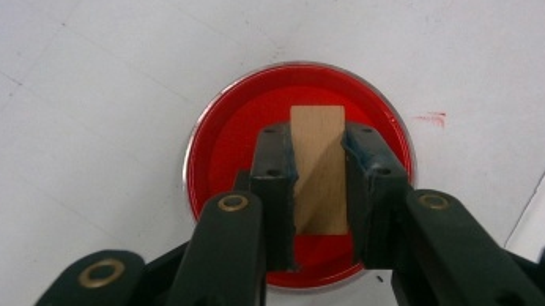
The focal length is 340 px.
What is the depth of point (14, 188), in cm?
13.2
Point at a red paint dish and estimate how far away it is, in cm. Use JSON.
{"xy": [252, 106], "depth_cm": 12.0}
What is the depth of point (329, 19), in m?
0.136
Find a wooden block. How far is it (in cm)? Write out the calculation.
Position in the image: (317, 122)
Edges: (317, 105), (320, 233)
Span in pixels = √((320 − 317)² + (233 − 105)²) = 128 px
True span ≈ 3.6 cm
Distance = focal length × true span ÷ span in pixels = 340 × 3.6 ÷ 128 = 9.6 cm
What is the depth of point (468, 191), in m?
0.127
